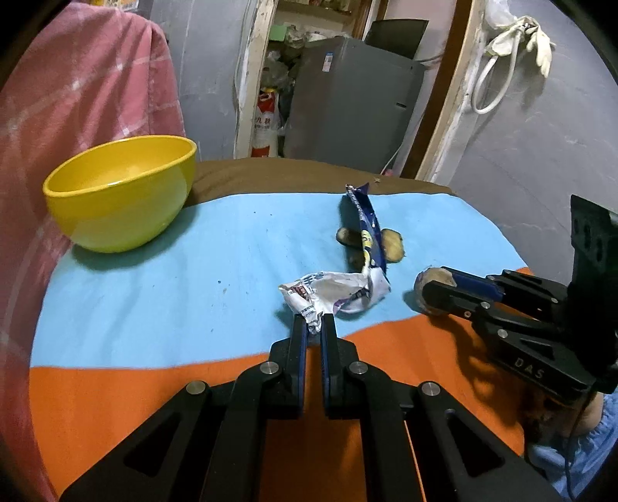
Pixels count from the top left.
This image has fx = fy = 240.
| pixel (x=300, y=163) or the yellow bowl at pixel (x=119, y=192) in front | The yellow bowl at pixel (x=119, y=192). |
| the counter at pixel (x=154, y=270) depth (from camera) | 0.139m. |
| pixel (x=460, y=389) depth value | 0.112m. |
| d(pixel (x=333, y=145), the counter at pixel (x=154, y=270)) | 1.079m. |
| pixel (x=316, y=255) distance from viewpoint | 0.184m. |
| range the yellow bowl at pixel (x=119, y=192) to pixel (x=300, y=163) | 0.221m. |
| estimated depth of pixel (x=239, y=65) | 0.412m. |
